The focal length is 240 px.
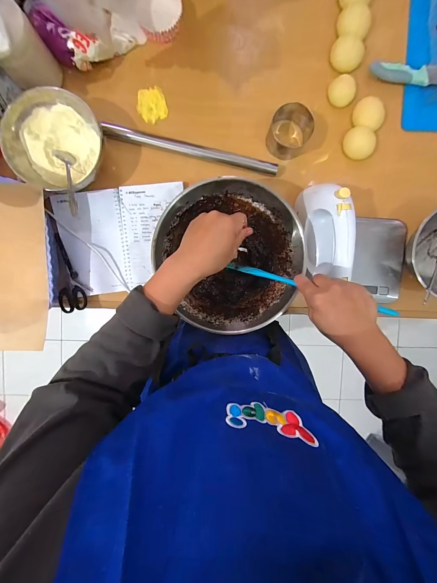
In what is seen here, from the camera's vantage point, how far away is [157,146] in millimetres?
491

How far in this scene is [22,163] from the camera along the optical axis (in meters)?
0.44

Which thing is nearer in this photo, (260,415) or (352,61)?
(260,415)

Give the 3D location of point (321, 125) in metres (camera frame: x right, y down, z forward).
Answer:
(0.212, -0.343, 0.488)

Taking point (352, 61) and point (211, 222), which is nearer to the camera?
point (211, 222)

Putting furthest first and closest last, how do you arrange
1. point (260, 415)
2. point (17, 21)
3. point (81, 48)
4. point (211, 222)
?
point (81, 48)
point (17, 21)
point (211, 222)
point (260, 415)

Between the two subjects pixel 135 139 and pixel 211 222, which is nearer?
pixel 211 222

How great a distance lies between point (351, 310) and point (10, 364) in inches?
66.52

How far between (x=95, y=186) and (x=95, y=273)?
0.584 feet

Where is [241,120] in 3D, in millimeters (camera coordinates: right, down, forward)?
(50, -367, 510)

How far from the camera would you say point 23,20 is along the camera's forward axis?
0.37 m

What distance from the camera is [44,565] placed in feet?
0.46

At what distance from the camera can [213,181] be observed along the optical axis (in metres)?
0.40

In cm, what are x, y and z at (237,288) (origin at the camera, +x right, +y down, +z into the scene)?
(3.9, -0.5, 47.9)

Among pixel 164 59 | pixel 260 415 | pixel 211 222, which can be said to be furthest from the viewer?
pixel 164 59

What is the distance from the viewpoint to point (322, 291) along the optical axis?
31.1 cm

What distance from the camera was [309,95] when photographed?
0.49 metres

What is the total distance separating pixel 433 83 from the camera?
1.560 feet

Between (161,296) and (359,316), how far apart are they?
0.25 meters

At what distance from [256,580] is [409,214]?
25.22 inches

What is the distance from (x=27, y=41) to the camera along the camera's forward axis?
38.3 cm

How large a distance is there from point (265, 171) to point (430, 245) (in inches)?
15.37

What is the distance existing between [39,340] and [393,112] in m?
0.81
